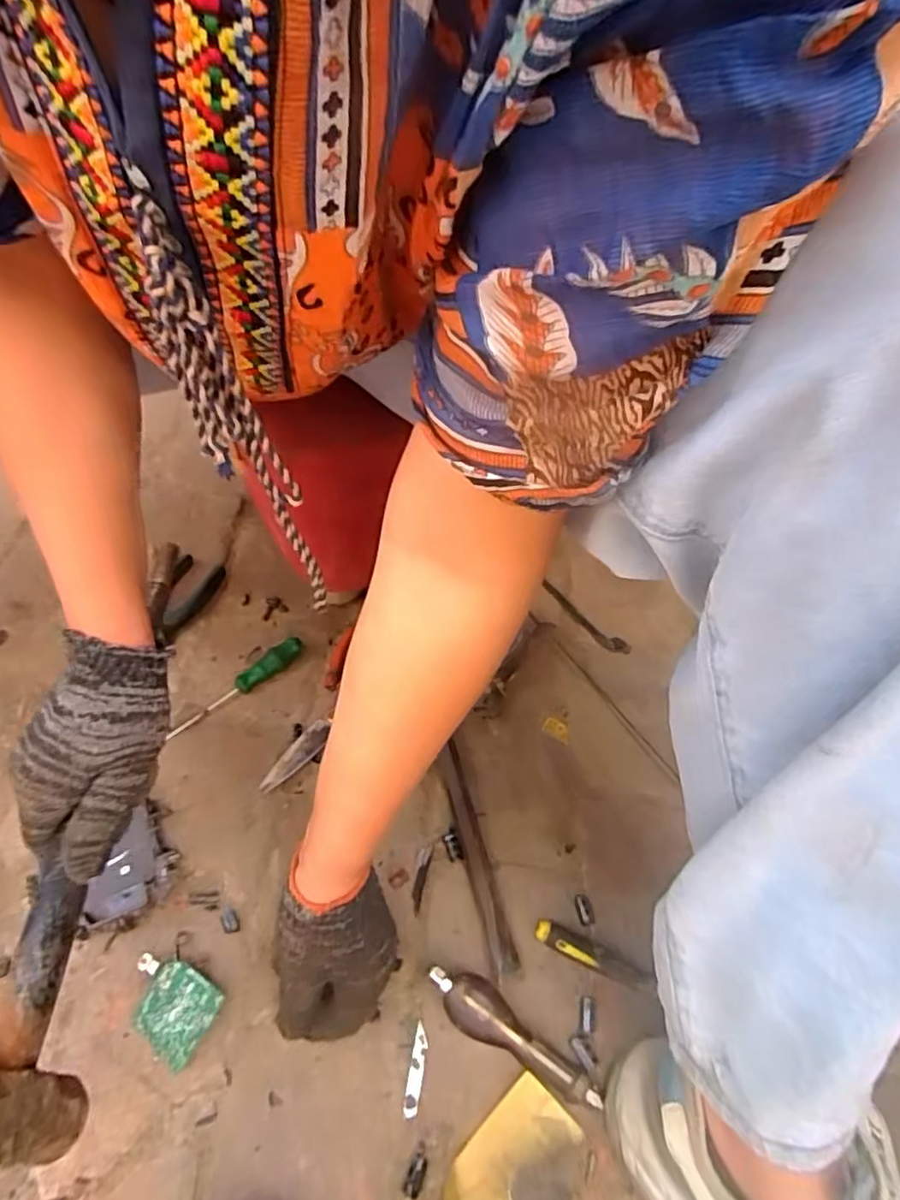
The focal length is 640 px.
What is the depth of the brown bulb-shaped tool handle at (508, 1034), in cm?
42.1
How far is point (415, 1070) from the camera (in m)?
0.422
